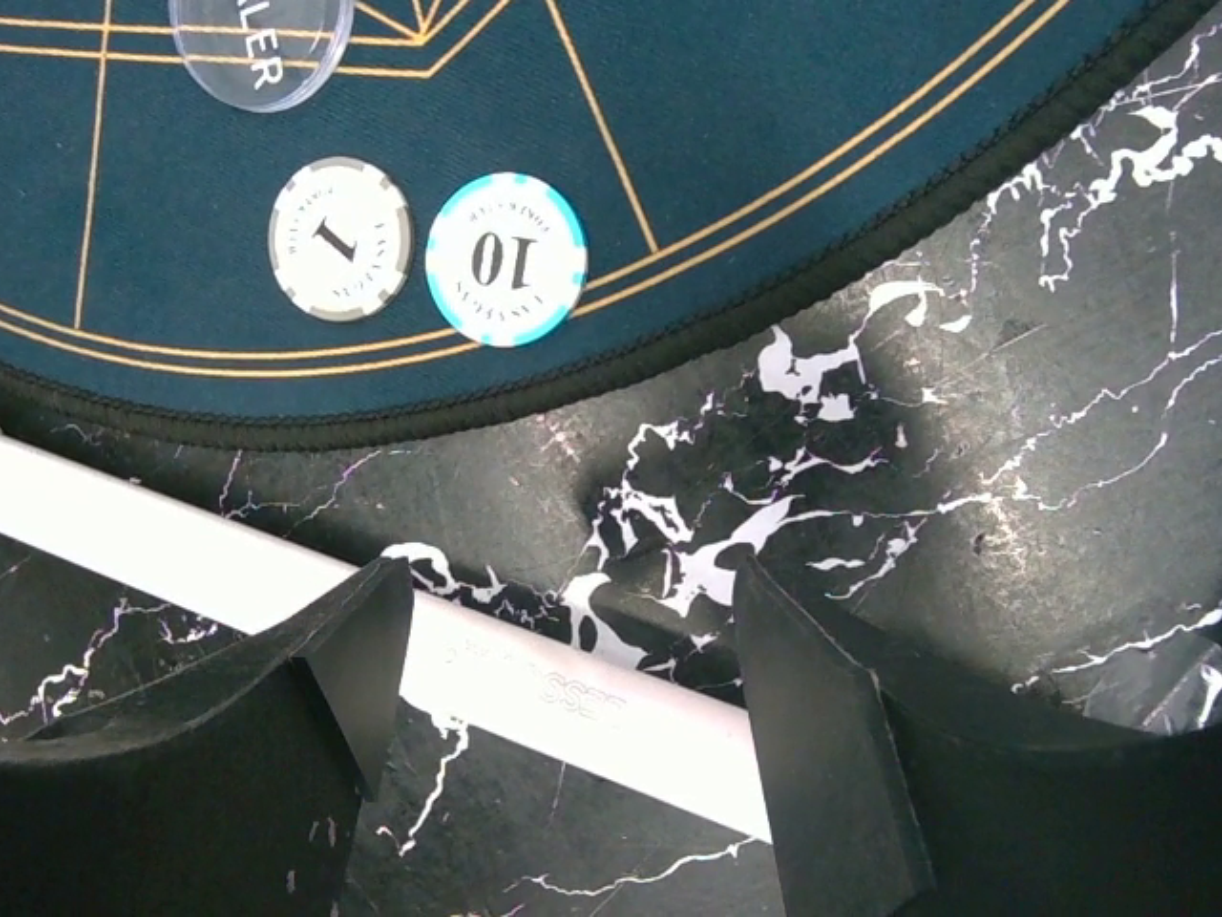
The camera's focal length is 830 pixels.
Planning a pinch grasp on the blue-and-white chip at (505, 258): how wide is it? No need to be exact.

4 cm.

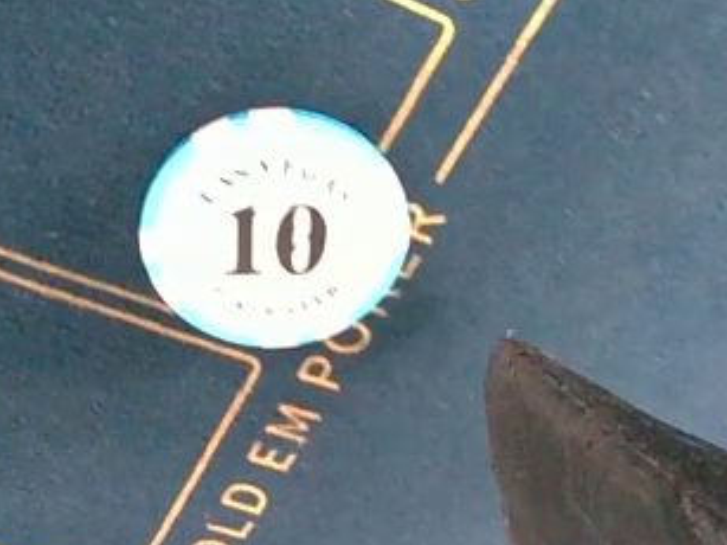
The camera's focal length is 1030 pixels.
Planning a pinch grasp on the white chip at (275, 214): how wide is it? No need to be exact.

4 cm.

